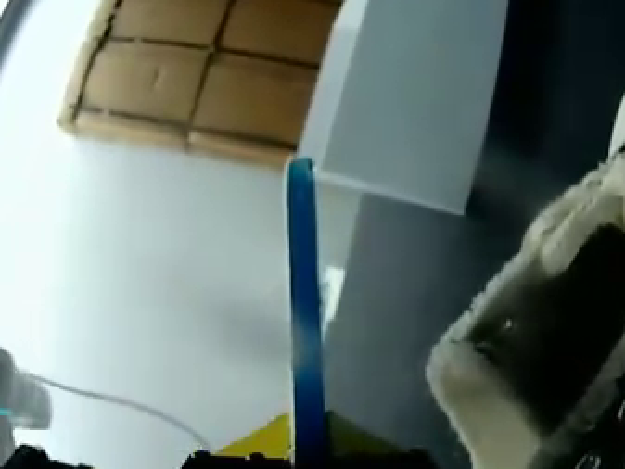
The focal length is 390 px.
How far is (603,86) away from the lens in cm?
18.8

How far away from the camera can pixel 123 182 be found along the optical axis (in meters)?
1.486

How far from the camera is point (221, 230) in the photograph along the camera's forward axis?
5.041ft

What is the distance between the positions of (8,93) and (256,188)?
138.0cm

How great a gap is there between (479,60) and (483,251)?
18.5cm

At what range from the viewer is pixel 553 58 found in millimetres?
245

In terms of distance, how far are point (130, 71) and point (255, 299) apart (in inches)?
42.34

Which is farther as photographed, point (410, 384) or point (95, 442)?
point (95, 442)

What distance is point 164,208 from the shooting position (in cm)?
150.8

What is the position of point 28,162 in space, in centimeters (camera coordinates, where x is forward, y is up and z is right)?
(142.7, 36.7, -127.9)

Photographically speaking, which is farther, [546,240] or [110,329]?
[110,329]

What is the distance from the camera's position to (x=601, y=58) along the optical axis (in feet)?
0.622

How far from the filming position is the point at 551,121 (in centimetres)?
24.2

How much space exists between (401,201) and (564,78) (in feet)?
1.035

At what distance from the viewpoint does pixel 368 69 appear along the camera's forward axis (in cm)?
31.8

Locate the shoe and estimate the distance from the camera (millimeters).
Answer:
[611,377], 69 millimeters

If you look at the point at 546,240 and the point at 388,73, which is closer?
the point at 546,240

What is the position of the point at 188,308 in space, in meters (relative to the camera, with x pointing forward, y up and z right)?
(1.524, -0.295, -0.507)
